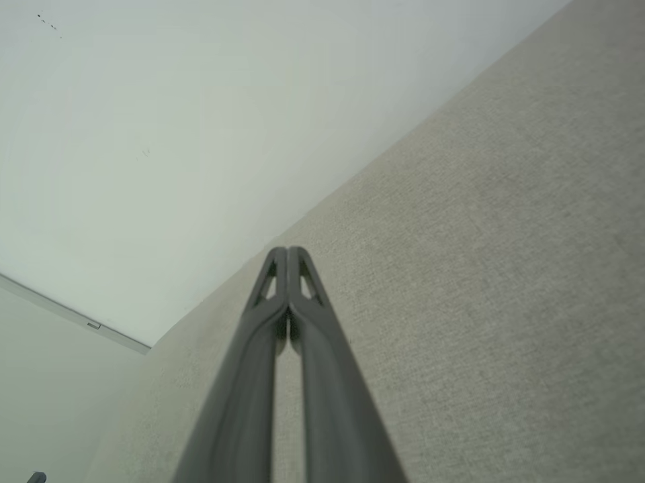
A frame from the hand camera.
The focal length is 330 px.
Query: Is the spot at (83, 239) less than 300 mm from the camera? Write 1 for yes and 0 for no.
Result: 0
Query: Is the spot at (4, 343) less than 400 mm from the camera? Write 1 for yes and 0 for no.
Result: 0
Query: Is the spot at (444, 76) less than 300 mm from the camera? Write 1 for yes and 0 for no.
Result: 0
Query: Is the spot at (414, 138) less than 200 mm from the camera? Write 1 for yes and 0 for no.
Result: 0
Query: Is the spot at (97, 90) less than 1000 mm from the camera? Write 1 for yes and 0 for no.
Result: 1
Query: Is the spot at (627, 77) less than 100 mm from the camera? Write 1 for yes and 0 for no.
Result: 0
